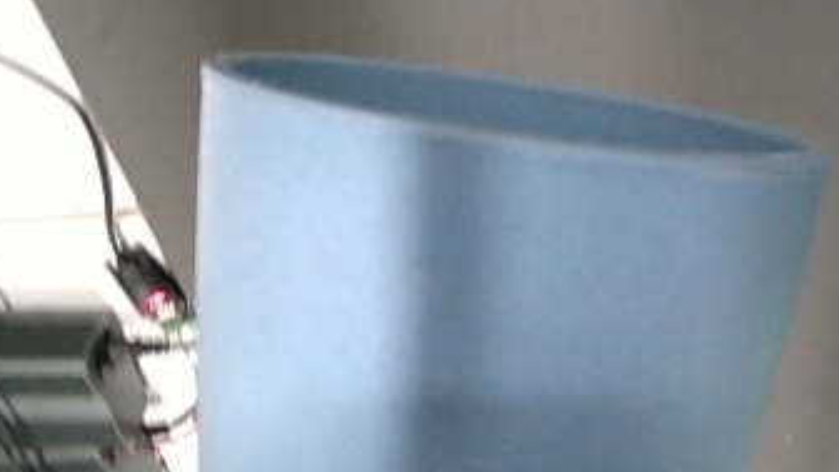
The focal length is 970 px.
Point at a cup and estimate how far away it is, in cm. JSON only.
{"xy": [490, 415], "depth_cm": 9.5}
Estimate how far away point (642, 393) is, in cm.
9.7
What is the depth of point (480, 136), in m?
0.085
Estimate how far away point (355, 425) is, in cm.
9.9
